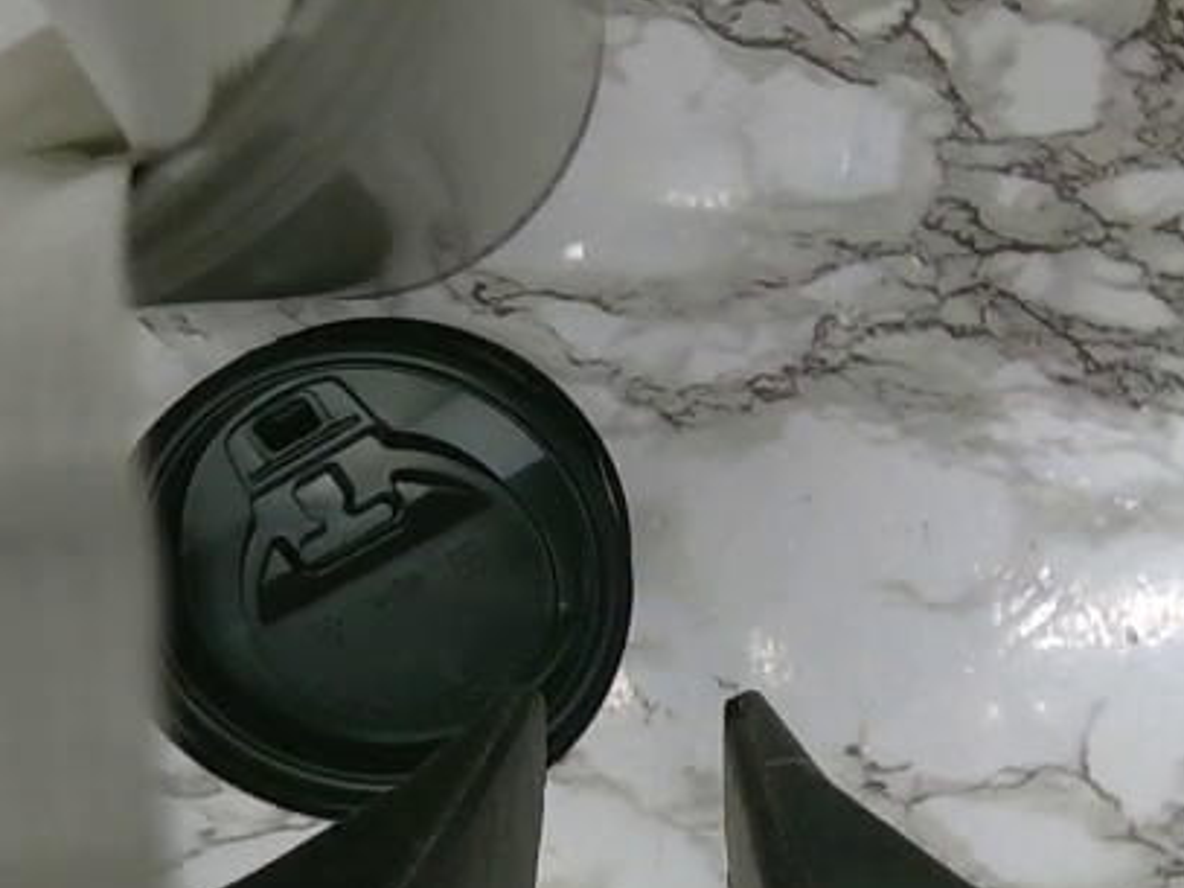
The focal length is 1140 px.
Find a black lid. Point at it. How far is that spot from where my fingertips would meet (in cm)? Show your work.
Where the fingertips would meet: pixel (630, 714), depth ≈ 14.9 cm
Black lid: pixel (391, 510), depth ≈ 21.5 cm
Ahead = object depth − fingertip depth = 21.5 − 14.9 = 6.6 cm
Right of the fingertips ≈ -4.8 cm
Down from the fingertips ≈ -3.0 cm
Straight-line distance = √(ahead² + right² + down²) = √(6.6² + (-4.8)² + (-3.0)²) = 8.7 cm
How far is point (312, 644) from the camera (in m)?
0.221
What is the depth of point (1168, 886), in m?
0.269
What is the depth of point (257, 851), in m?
0.264
